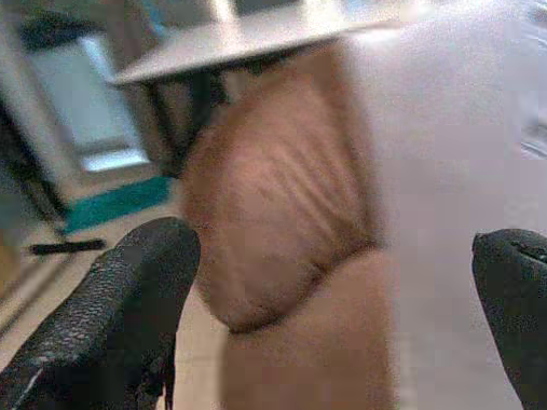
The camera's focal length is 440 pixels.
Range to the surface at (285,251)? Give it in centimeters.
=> 69.8 cm
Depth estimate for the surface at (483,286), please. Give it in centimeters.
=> 9.5 cm
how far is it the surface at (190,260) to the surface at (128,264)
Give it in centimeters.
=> 2.5 cm
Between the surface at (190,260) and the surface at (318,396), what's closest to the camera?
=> the surface at (190,260)
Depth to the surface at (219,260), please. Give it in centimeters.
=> 64.5 cm
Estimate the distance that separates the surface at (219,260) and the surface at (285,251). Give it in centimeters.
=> 11.1 cm
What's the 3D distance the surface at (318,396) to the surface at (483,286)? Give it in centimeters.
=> 52.3 cm
